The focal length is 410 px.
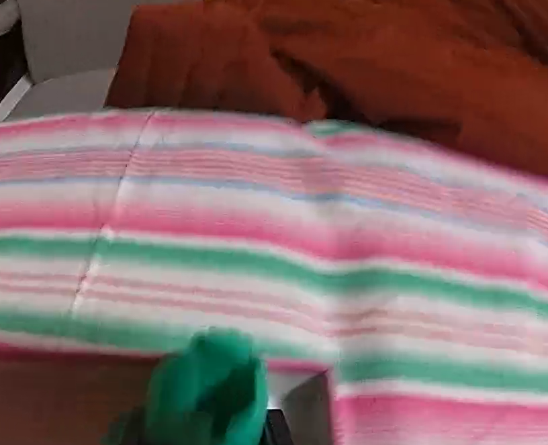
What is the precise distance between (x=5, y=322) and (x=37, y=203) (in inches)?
3.19

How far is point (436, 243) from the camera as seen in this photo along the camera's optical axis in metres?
0.21

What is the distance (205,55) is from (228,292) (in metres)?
0.17

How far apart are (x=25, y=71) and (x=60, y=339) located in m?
0.87

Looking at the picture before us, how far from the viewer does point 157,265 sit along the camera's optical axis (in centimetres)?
18.9

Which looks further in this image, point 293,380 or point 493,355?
point 493,355

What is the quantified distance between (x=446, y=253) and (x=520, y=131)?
0.426 ft

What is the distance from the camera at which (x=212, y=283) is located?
0.19 metres

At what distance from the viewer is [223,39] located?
0.869ft

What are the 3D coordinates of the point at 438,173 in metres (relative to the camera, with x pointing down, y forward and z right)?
(-0.036, 0.257, 0.109)

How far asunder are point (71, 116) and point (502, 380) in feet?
1.06

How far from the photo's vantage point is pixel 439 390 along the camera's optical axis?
158mm

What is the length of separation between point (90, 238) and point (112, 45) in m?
0.67

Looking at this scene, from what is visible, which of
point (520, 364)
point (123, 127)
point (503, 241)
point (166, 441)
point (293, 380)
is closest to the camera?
point (166, 441)

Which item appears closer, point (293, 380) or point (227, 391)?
point (227, 391)

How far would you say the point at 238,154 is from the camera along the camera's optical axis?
0.819ft

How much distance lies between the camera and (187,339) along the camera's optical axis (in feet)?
0.54

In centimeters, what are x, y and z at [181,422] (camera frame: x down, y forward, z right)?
(4.7, 8.8, -2.1)

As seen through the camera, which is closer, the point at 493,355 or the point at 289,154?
the point at 493,355

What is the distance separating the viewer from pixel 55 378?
0.13 meters

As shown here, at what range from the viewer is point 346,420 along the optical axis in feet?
0.49

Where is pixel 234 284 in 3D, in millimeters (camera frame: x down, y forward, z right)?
(29, 186, -18)

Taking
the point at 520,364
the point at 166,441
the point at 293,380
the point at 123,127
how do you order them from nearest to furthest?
the point at 166,441 → the point at 293,380 → the point at 520,364 → the point at 123,127
